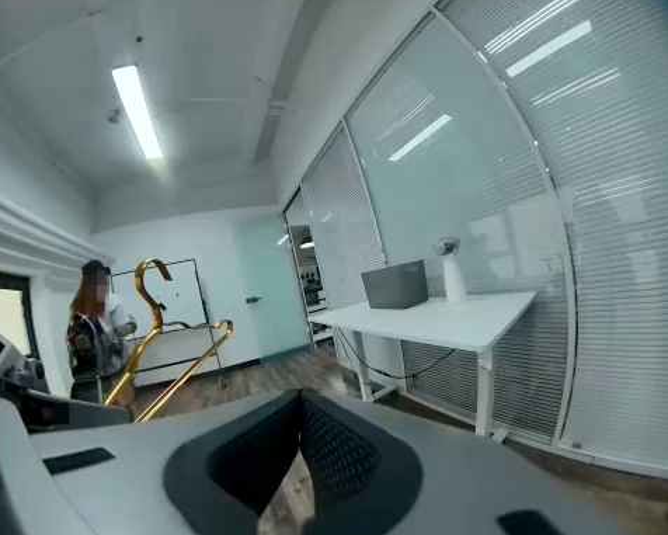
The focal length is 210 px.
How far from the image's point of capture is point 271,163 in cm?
354.6

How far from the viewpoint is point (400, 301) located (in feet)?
3.708

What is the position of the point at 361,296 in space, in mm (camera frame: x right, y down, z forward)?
(259, 275, 1979)

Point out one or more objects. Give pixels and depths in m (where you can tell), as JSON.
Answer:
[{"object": "container", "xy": [395, 285], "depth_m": 1.148}, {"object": "person", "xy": [91, 327]}]

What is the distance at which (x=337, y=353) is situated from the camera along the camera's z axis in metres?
2.541

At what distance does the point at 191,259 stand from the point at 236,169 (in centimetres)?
184.3

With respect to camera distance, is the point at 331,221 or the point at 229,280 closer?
the point at 331,221

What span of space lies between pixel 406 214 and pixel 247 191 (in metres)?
2.907

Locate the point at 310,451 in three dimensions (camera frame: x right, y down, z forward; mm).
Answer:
(-9, 93, 86)

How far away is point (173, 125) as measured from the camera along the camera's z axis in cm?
211.5

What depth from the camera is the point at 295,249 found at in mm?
3457

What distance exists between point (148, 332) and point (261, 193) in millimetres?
2811

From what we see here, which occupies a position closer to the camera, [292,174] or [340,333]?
[340,333]

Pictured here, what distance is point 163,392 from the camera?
6.763 ft

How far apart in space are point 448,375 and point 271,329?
2.511 metres

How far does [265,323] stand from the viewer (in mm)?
3039

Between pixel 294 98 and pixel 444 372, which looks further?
pixel 294 98

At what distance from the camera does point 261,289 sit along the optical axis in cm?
311.2
